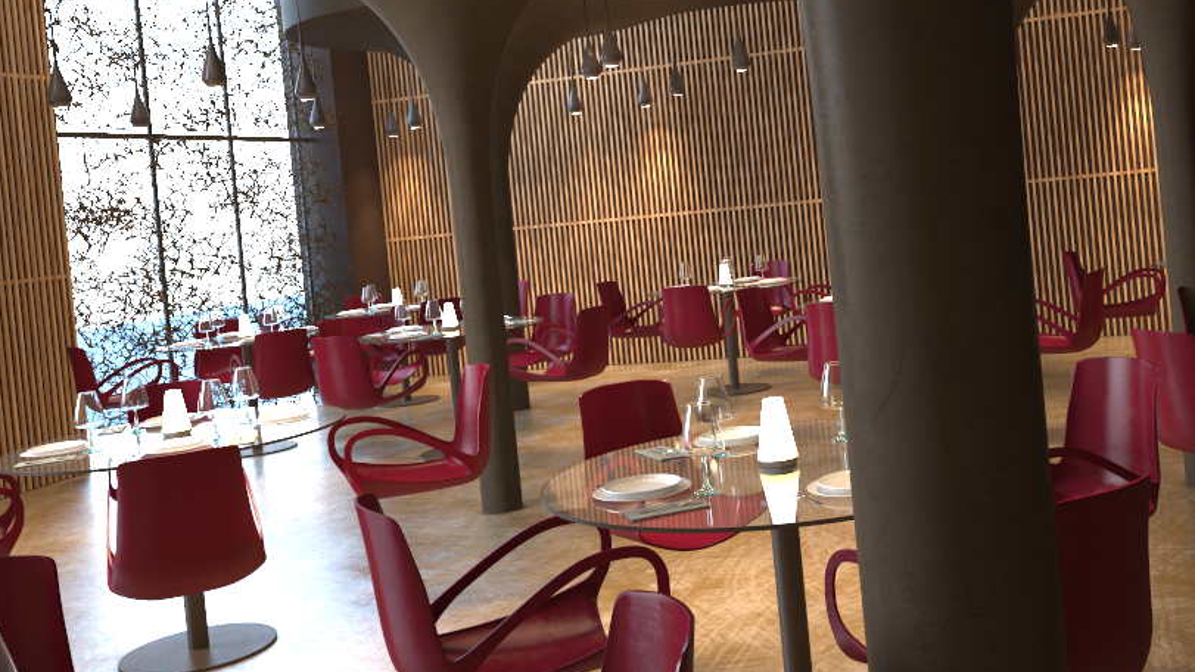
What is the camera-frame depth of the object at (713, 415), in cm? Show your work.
Edge pixels: (707, 376), (721, 454)
True span parallel to the image plane ≈ 29.7 cm
Span in pixels = √((721 - 707)² + (454 - 376)²) = 79 px
Focal length ≈ 1310 px
Depth = focal length · true span / span in pixels = 1310 · 29.7 / 79 = 492.5 cm
